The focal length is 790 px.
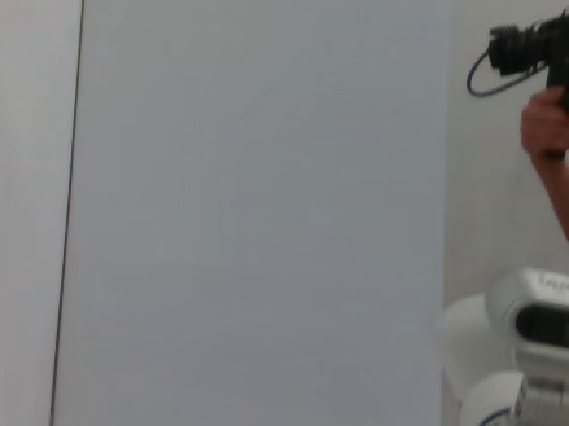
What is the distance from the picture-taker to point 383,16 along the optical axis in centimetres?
79.8

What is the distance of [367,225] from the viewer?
31.04 inches

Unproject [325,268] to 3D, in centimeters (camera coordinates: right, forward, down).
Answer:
(4.2, 79.1, 5.6)

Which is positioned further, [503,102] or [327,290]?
[503,102]

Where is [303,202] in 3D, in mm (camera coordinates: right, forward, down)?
(20, 796, -10)

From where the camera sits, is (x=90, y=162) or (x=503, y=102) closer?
(x=90, y=162)

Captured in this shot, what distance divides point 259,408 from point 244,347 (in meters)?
0.06

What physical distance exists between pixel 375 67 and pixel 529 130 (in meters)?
0.26

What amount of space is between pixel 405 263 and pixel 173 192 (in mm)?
247

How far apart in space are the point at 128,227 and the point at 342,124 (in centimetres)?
24.3

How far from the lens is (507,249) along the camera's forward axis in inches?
65.37

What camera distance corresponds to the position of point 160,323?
0.81 metres

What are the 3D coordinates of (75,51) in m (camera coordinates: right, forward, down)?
(-0.218, 0.831, -0.170)

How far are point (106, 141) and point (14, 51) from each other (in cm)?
14.3

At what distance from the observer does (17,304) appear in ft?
2.44

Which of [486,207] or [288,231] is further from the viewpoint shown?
[486,207]

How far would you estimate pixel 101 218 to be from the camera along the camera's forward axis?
0.82 m

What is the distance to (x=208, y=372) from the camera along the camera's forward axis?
2.622ft

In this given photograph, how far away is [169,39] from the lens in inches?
32.33

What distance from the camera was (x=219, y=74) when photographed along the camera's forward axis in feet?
2.67

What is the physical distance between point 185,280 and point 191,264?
0.02 m
